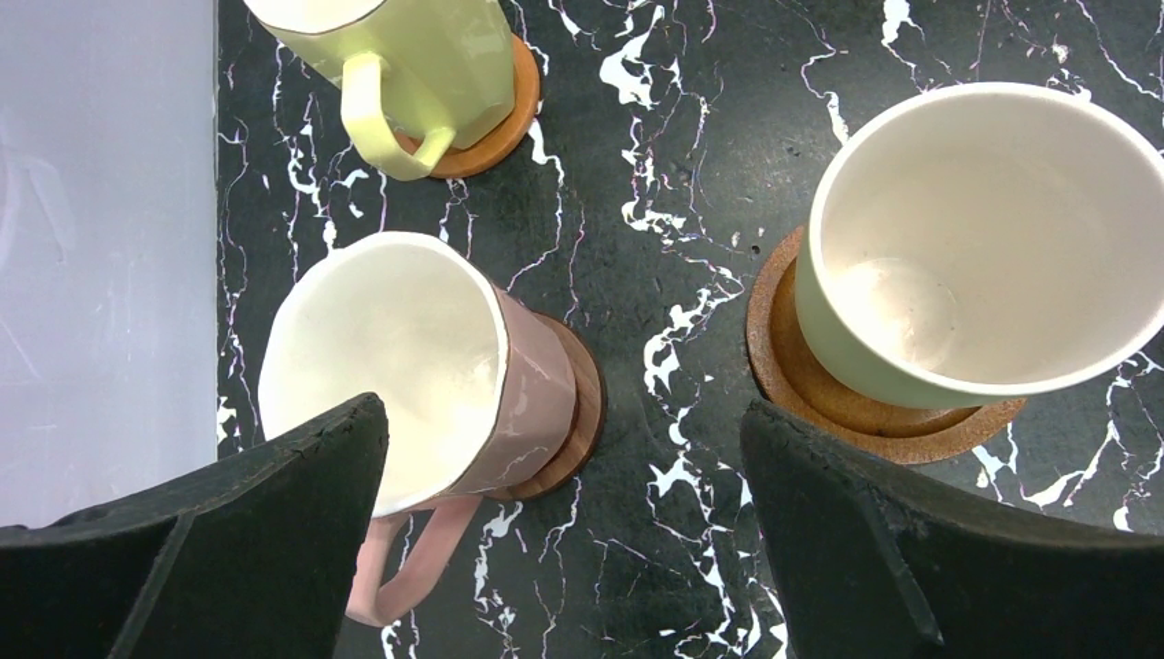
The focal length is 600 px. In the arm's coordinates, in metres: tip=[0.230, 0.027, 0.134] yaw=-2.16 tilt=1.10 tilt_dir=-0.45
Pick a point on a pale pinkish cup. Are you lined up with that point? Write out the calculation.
Pale pinkish cup: pixel (398, 328)
Going straight down, the gripper lands at: (634, 428)
Offset right in the picture ≈ -0.070 m
Offset up in the picture ≈ 0.030 m
Picture right, in the arm's axes = (cos(yaw), sin(yaw)) = (cos(-2.16), sin(-2.16)) = (-0.556, -0.831)
Picture up, in the arm's axes = (-sin(yaw), cos(yaw)) = (0.831, -0.556)
Move = offset right × picture right + offset up × picture up = -0.070 × (-0.556, -0.831) + 0.030 × (0.831, -0.556) = (0.064, 0.041) m
Goal = tip + move = (0.230, 0.027) + (0.064, 0.041) = (0.294, 0.068) m
Distance to move = √(0.064² + 0.041²) = 0.076 m
Lined up (within 0.02 m)? 0.076 ≥ 0.02, so no
